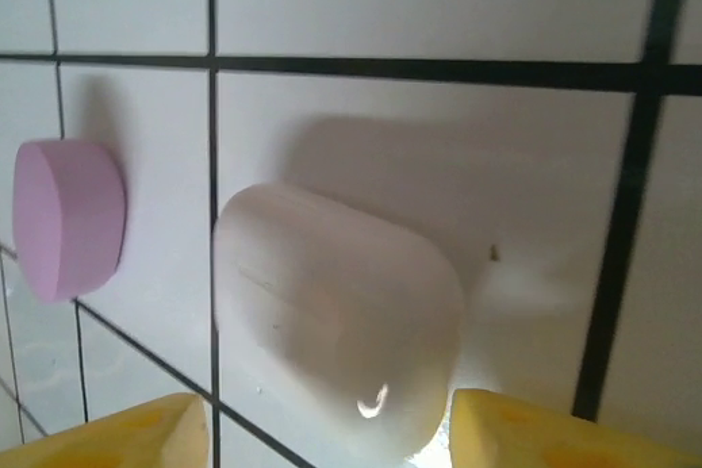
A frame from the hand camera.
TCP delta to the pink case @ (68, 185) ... 0.080 metres left, 0.008 metres up and 0.085 metres forward
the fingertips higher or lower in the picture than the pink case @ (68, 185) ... lower
